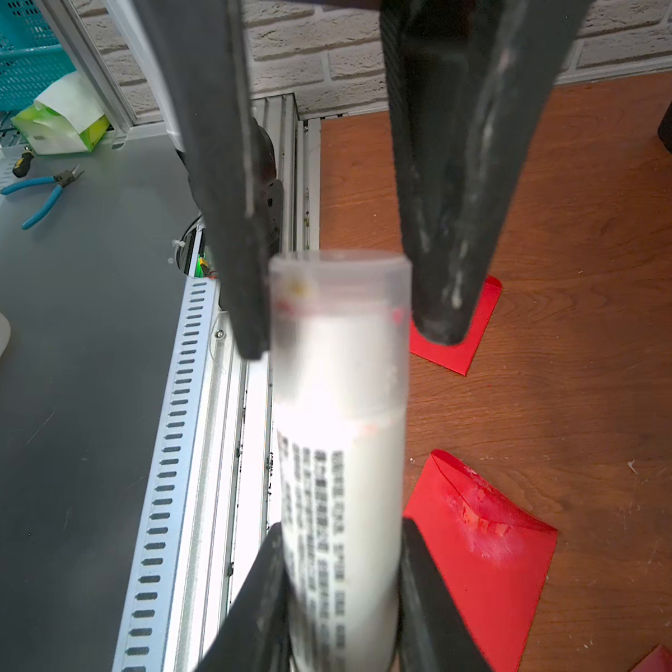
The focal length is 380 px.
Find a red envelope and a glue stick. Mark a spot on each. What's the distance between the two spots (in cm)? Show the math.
Red envelope: at (490, 544), depth ~ 29.4 cm
Glue stick: at (345, 400), depth ~ 5.9 cm
Offset across the image ~ 18.5 cm
Depth offset = 29.4 - 5.9 = 23.5 cm
Straight-line distance = sqrt(offset across the image**2 + depth offset**2) = sqrt(18.5**2 + 23.5**2) = 29.9 cm
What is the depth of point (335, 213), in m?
0.480
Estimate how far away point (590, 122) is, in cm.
50.6
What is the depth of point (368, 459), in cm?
6.1
